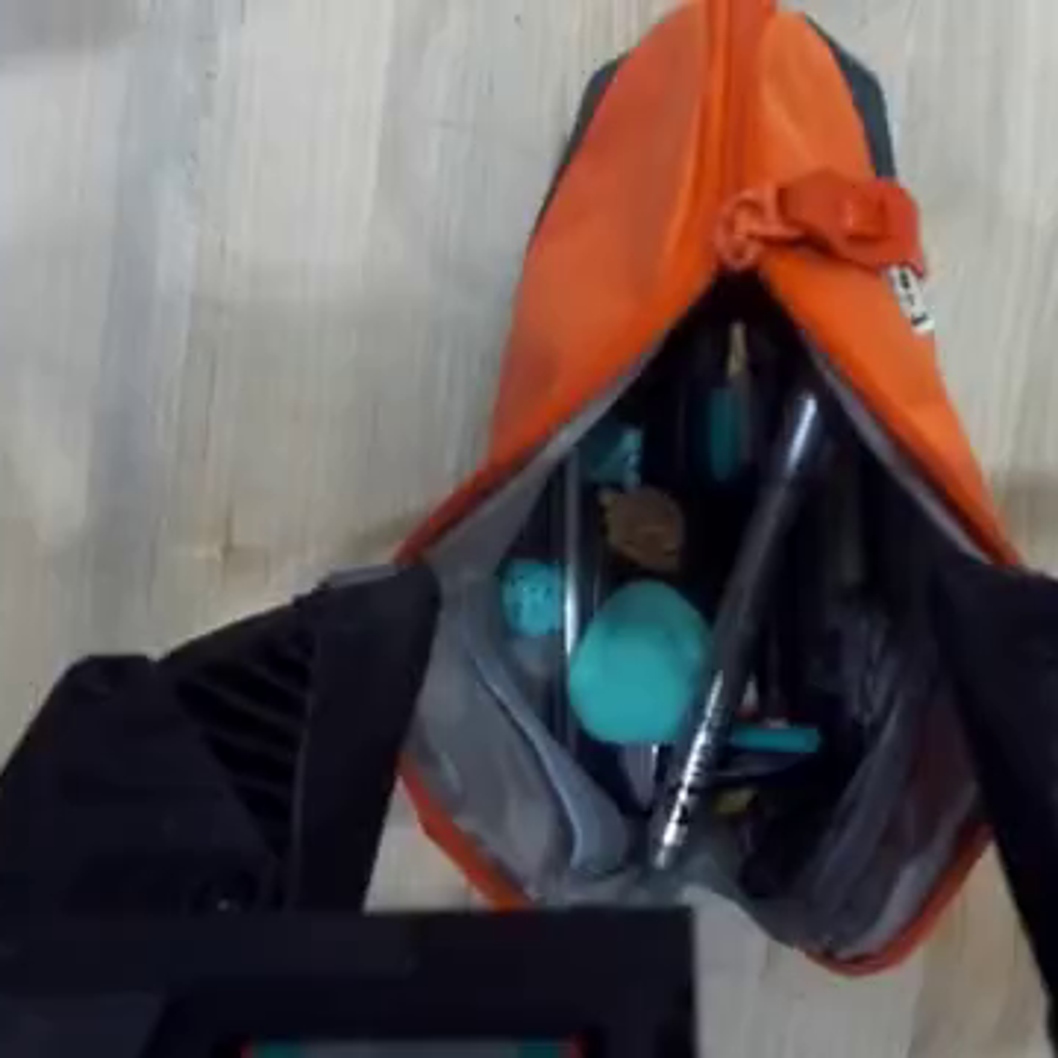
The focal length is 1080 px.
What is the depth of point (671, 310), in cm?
21.4
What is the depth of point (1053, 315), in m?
0.292
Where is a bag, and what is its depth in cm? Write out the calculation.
Location: (727, 263)
Endpoints: (489, 450), (992, 507)
Size in the image = √((992 − 489)² + (507 − 450)²) = 506 px
True size ≈ 10.1 cm
Distance from the camera = focal length × true size / size in the image = 1080 × 10.1 / 506 = 21.6 cm
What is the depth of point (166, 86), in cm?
28.4
